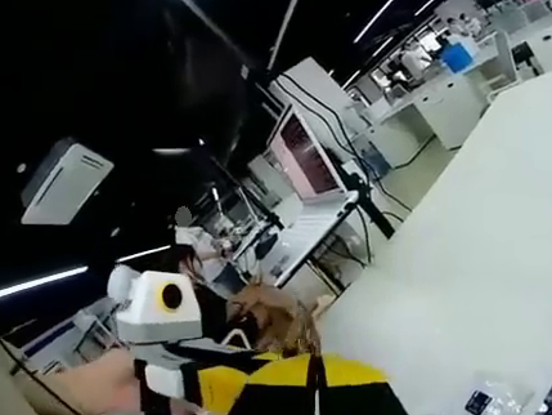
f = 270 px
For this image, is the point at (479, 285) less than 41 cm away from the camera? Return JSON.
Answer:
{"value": true}
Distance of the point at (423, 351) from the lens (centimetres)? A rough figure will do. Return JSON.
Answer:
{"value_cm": 26}
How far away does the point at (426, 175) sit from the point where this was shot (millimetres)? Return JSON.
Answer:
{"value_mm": 2579}
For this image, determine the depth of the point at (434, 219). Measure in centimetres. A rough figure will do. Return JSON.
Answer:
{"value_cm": 49}
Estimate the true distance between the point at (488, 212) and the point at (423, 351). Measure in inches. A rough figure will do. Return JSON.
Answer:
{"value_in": 11}
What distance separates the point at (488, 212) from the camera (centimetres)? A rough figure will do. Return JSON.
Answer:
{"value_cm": 36}
